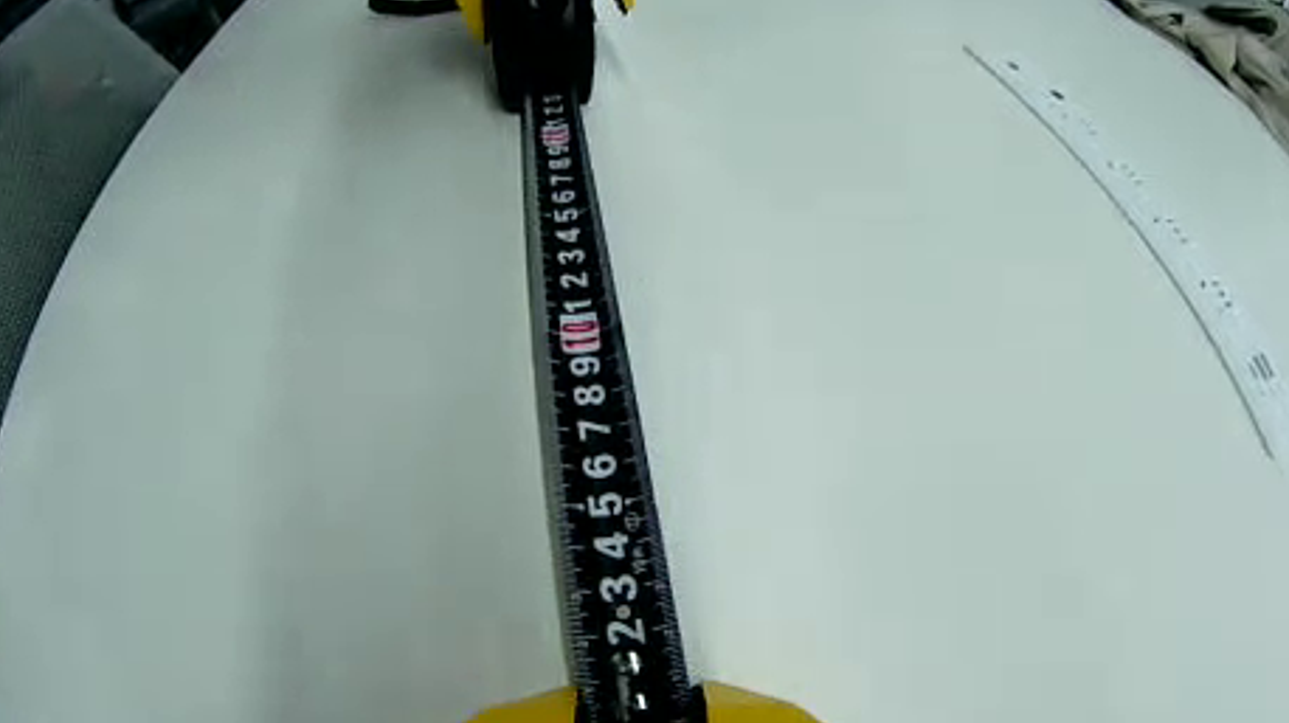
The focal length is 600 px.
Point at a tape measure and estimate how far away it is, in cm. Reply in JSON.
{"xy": [620, 620], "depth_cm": 12.1}
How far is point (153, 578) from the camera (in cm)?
13.6
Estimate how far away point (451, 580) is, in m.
0.140
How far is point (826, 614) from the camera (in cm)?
13.5
